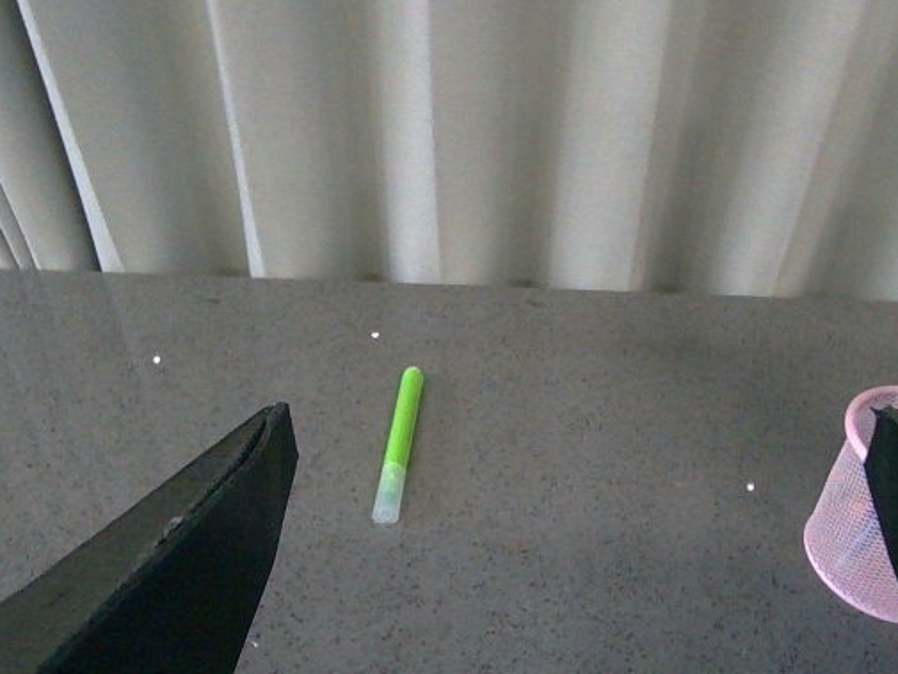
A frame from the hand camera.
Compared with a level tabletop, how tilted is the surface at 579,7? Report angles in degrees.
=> 86
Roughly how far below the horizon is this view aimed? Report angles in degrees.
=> 36
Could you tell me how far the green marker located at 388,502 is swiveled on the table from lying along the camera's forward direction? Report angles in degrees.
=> 5
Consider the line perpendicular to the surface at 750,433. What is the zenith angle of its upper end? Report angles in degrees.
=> 0
